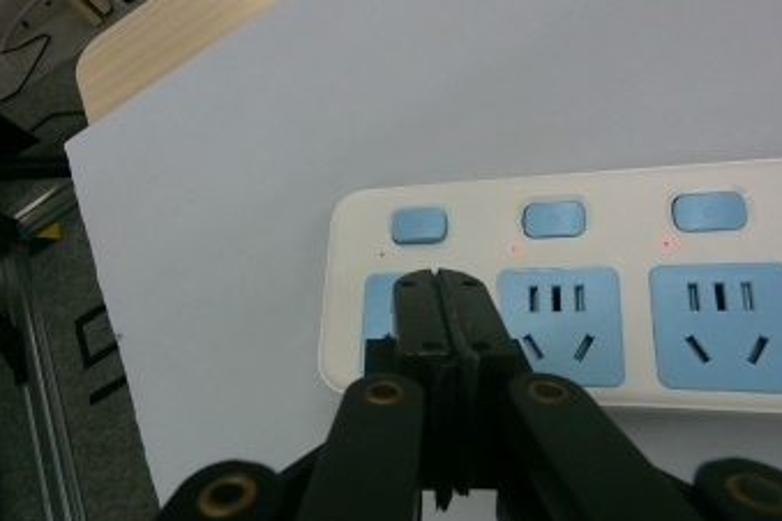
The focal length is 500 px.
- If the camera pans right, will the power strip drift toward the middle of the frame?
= yes
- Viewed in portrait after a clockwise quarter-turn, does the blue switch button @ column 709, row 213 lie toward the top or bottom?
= bottom
